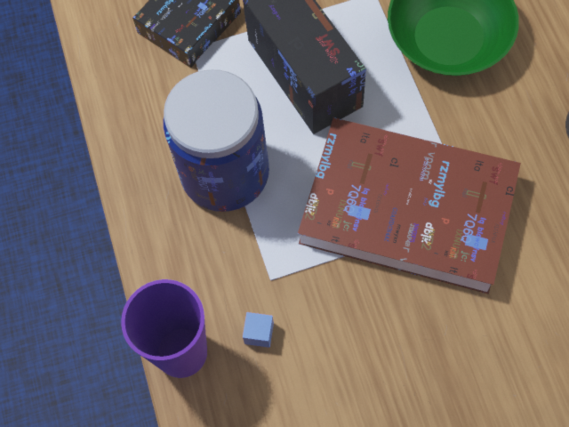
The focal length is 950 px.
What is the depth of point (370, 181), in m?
0.905
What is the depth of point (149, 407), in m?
1.506
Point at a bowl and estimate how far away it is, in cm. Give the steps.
Location: (453, 33)
Edges: (392, 37), (516, 37)
Size in the image = 516 - 392 = 124 px
Real size ~ 12.3 cm
Depth = focal length * real size / size in the image = 950 * 12.3 / 124 = 94.2 cm
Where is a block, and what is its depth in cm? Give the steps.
Location: (258, 329)
Edges: (255, 345), (260, 314)
Size in the image = sqrt((260 - 255)**2 + (345 - 314)**2) = 31 px
Real size ~ 2.9 cm
Depth = focal length * real size / size in the image = 950 * 2.9 / 31 = 88.9 cm
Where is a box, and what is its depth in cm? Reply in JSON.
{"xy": [307, 59], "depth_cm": 90.3}
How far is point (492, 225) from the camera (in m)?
0.883
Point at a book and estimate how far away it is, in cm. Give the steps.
Location: (410, 205)
Edges: (314, 181), (505, 228)
Size in the image = sqrt((505 - 314)**2 + (228 - 181)**2) = 197 px
Real size ~ 18.3 cm
Depth = focal length * real size / size in the image = 950 * 18.3 / 197 = 88.2 cm
